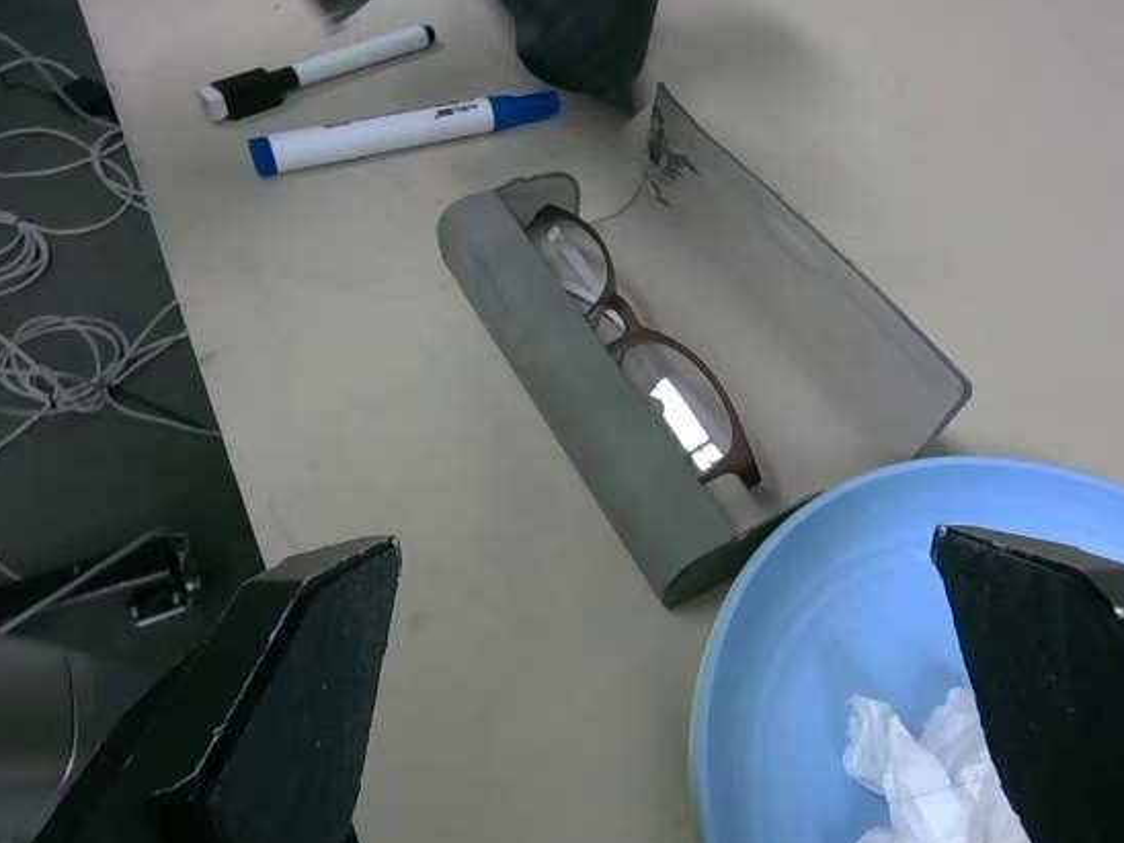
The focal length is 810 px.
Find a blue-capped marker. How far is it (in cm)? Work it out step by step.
Pixel: (284, 152)
Edge pixels: (253, 158), (559, 98)
Size in pixels = sqrt((559 - 253)^2 + (158 - 98)^2) = 312 px
True size: about 12.2 cm
Depth = focal length * true size / size in pixels = 810 * 12.2 / 312 = 31.7 cm
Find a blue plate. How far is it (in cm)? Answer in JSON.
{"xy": [835, 614], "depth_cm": 21.0}
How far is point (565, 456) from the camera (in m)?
0.245
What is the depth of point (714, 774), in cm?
17.3
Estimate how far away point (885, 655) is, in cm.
20.7
